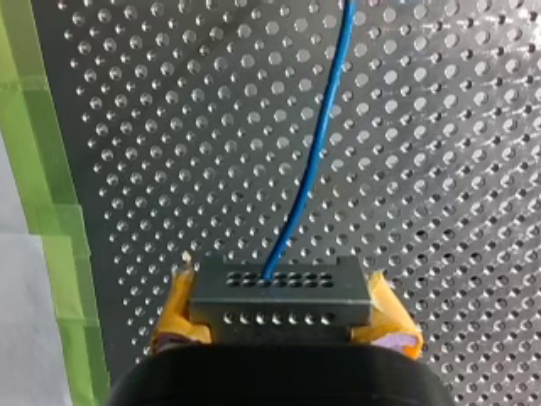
<question>What's the depth to the spot at (225, 66)? I need it in inches. Round it. Reply in plain English.</question>
<answer>In camera coordinates, the spot at (225, 66) has a depth of 15 inches.</answer>
<question>Which one is more in the foreground, the spot at (144, 329) or the spot at (371, 137)? Reply in plain English.</question>
<answer>Checking the spot at (144, 329) against the spot at (371, 137), the one with less depth is the spot at (371, 137).</answer>
<question>How far away does the spot at (362, 244) sit from the point where this was shot? I need it in inches. Round it. Reply in plain English.</question>
<answer>From where the picture was taken, the spot at (362, 244) is about 16 inches away.</answer>
<question>Report the depth value at the spot at (16, 193). I need it in inches. Round it. Reply in plain English.</question>
<answer>The picture puts the spot at (16, 193) at a depth of 17 inches.</answer>
<question>what depth is the spot at (191, 175) at
I need it in inches. Round it. Reply in plain English.</question>
<answer>The distance between the lens and the spot at (191, 175) is 16 inches.</answer>
<question>Estimate the distance from the camera to the spot at (423, 300). I need it in inches. Round it. Reply in plain English.</question>
<answer>The scene depth at the spot at (423, 300) is 16 inches.</answer>
